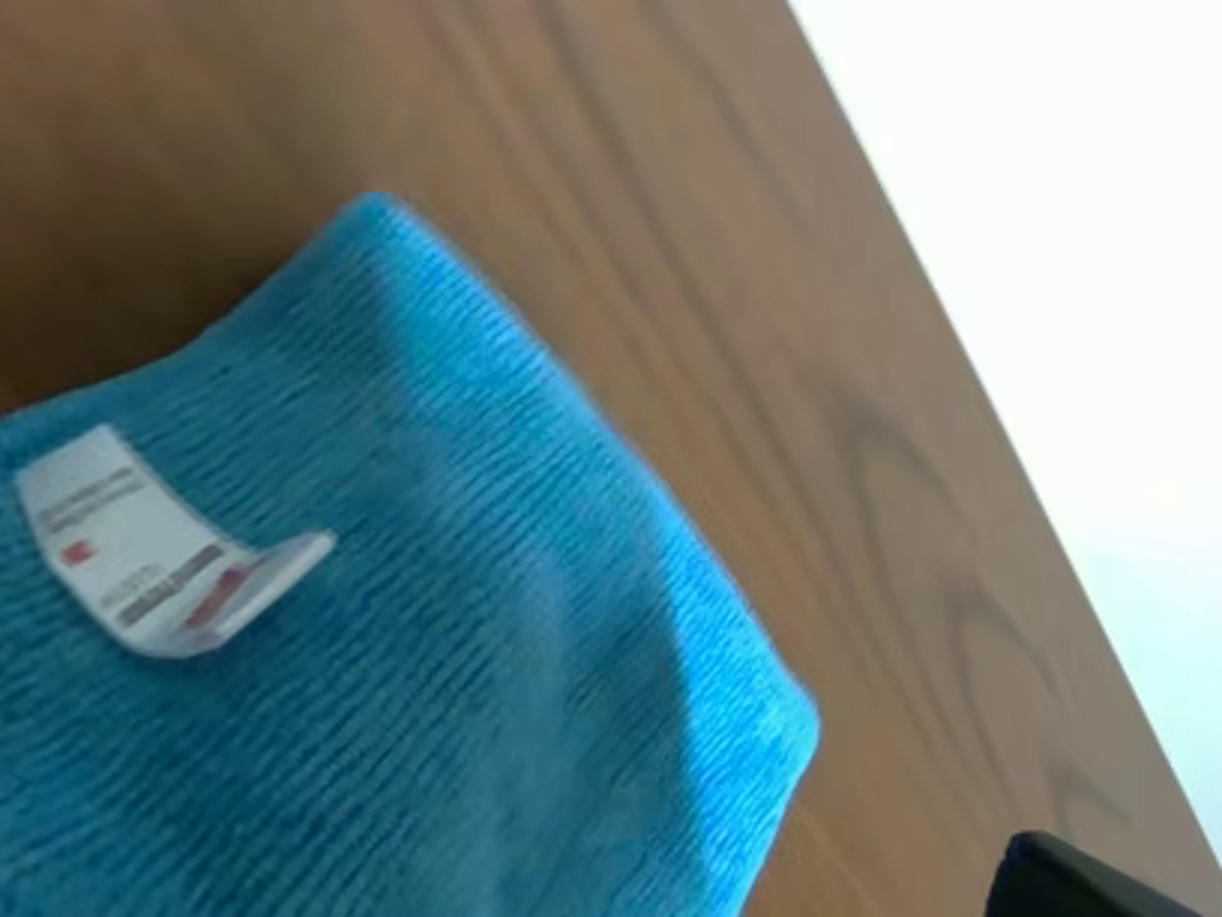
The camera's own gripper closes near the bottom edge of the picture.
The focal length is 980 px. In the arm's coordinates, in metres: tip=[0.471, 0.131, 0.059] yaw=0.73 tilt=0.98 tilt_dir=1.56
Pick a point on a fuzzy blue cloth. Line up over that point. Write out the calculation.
Fuzzy blue cloth: at (459, 708)
Spot straight below the gripper: (358, 861)
Offset right in the picture ≈ 0.021 m
Offset up in the picture ≈ 0.019 m
Picture right, in the arm's axes = (cos(yaw), sin(yaw)) = (cos(0.73), sin(0.73)) = (0.745, 0.667)
Picture up, in the arm's axes = (-sin(yaw), cos(yaw)) = (-0.667, 0.745)
Move = offset right × picture right + offset up × picture up = 0.021 × (0.745, 0.667) + 0.019 × (-0.667, 0.745) = (0.003, 0.028) m
Target = tip + move = (0.471, 0.131) + (0.003, 0.028) = (0.474, 0.159) m
Distance to move = √(0.003² + 0.028²) = 0.028 m
Already lined up (within 0.02 m)? 0.028 ≥ 0.02, so no
